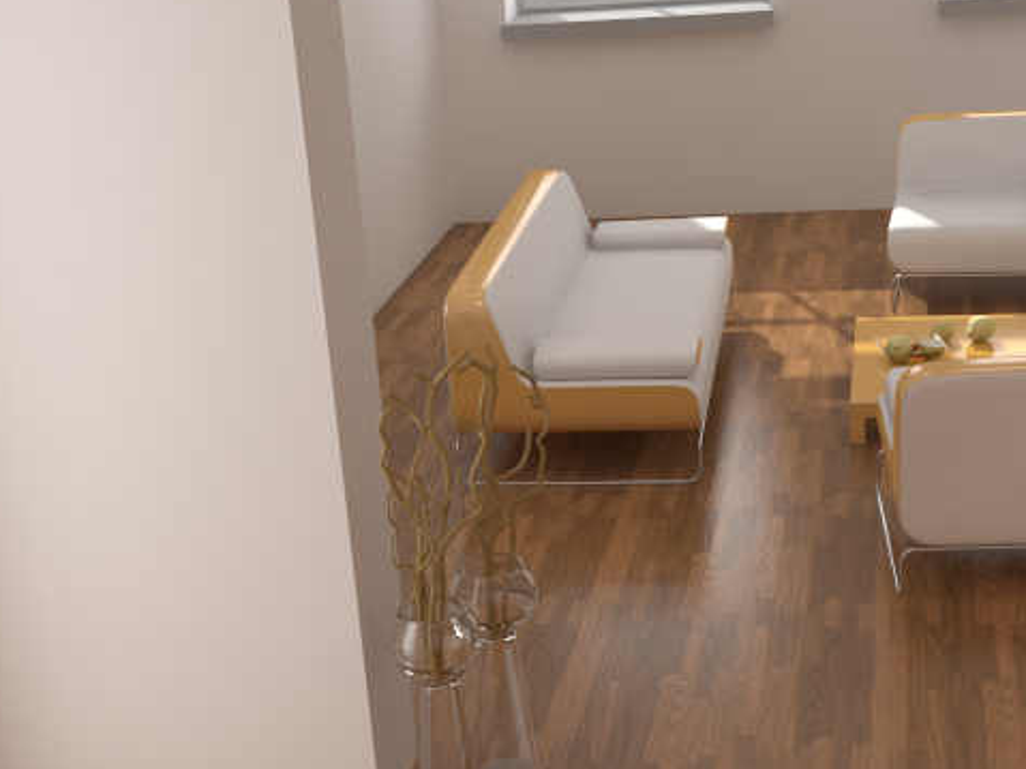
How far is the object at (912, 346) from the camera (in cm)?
674.1
